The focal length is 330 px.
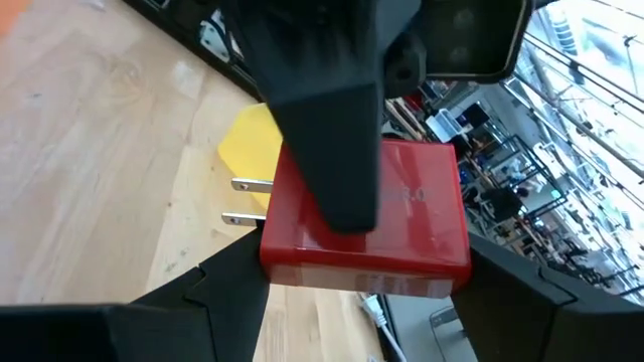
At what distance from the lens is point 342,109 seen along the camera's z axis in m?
0.08

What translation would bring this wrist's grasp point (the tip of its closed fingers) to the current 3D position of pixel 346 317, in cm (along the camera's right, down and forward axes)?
(1.8, 14.7, 28.9)

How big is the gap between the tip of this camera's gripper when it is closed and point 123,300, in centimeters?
19.6

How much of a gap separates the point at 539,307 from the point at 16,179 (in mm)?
293

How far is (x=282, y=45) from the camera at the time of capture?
0.08m

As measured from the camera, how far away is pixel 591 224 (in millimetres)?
4595

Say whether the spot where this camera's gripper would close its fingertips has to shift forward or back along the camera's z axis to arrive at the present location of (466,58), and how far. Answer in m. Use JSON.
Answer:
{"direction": "forward", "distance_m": 0.045}

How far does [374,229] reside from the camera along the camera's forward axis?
0.08 m

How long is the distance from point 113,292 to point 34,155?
0.381 ft

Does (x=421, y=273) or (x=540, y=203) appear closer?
(x=421, y=273)

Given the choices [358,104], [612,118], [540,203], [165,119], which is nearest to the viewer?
[358,104]

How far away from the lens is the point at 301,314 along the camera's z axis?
0.34m

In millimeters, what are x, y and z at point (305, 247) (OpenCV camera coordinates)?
(-5, 17, 83)

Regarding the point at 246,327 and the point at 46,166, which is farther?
the point at 46,166

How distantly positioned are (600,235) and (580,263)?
1.577 ft

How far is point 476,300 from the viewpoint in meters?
0.08

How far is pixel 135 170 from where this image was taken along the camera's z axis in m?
0.29

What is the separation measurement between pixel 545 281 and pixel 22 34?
0.41m

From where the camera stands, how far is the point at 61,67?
0.30 m

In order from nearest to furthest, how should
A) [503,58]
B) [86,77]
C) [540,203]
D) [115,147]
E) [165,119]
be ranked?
[503,58] → [115,147] → [86,77] → [165,119] → [540,203]

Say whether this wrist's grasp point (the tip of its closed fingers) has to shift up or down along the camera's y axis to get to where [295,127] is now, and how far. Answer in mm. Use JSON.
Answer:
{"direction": "up", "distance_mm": 32}

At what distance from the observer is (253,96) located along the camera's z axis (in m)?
0.56

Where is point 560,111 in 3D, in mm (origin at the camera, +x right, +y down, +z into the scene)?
(3433, -1034, 4656)

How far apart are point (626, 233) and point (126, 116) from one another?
5897 millimetres

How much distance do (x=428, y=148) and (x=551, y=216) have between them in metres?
5.88

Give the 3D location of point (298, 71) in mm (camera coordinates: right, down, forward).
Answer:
(-6, -27, 79)

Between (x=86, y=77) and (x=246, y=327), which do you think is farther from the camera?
(x=86, y=77)
